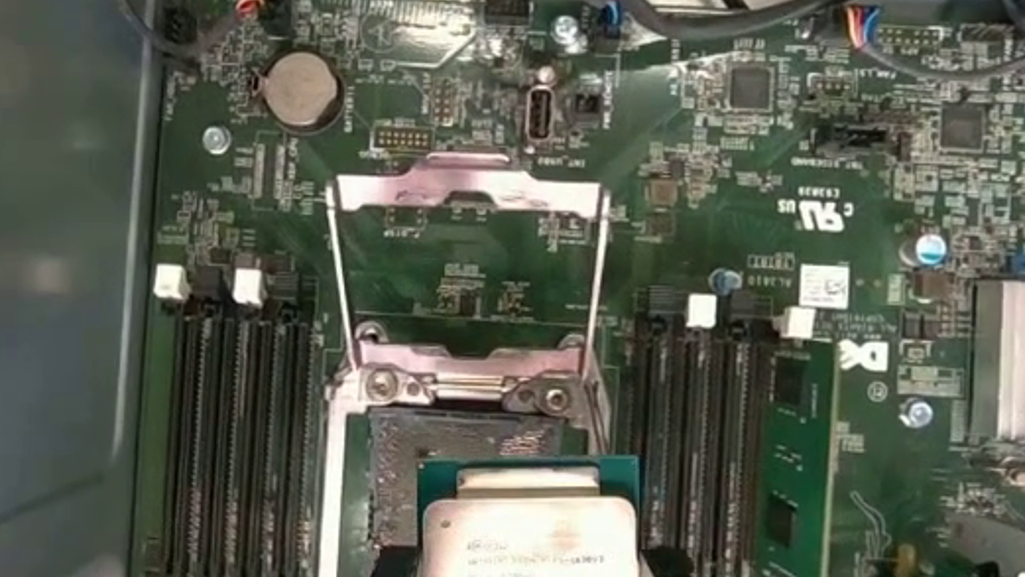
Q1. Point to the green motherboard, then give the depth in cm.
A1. (x=783, y=190), 21 centimeters

